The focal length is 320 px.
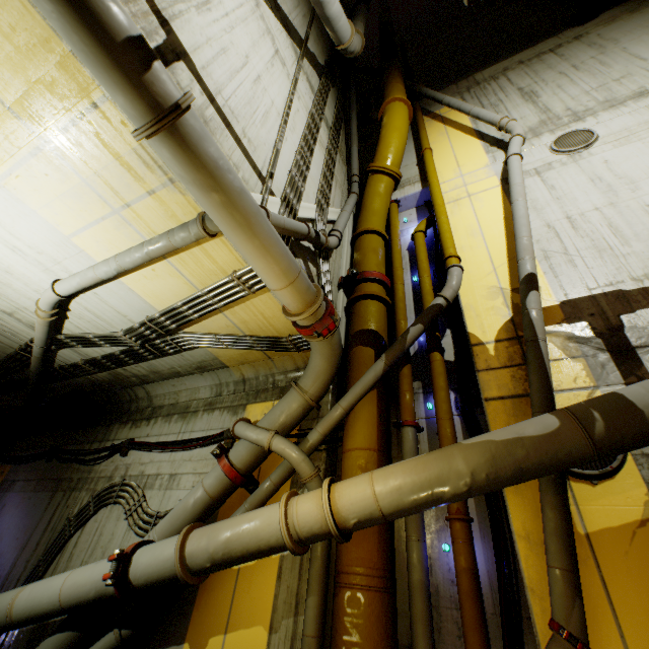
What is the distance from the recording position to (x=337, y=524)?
335 centimetres

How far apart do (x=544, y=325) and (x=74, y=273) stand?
694 cm

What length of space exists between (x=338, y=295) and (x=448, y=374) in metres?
2.72

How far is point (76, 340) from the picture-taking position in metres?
6.32

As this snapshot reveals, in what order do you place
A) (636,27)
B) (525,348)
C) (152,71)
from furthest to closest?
(636,27), (525,348), (152,71)

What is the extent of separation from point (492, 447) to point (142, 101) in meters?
4.26

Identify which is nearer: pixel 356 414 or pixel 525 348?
pixel 525 348

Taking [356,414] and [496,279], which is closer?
[356,414]

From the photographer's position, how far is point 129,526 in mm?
6000

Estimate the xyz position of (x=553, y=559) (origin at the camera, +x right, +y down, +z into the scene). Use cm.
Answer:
(214, 219, 303)

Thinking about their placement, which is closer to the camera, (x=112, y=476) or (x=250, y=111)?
(x=250, y=111)

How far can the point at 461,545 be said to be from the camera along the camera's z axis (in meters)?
3.74

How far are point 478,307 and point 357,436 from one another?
9.73ft

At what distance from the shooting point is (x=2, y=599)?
4.67 metres

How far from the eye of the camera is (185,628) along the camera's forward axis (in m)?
4.49

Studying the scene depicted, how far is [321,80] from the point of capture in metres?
9.14

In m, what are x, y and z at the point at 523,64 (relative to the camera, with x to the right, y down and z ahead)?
(6.21, -8.10, 10.11)

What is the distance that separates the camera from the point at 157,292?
5.21 metres

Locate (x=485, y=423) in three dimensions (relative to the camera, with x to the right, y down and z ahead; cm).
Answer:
(237, 146, 479)

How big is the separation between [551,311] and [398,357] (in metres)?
2.38

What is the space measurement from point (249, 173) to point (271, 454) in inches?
177

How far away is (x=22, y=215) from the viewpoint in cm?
427

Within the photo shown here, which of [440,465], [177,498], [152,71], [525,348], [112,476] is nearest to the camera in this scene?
[152,71]
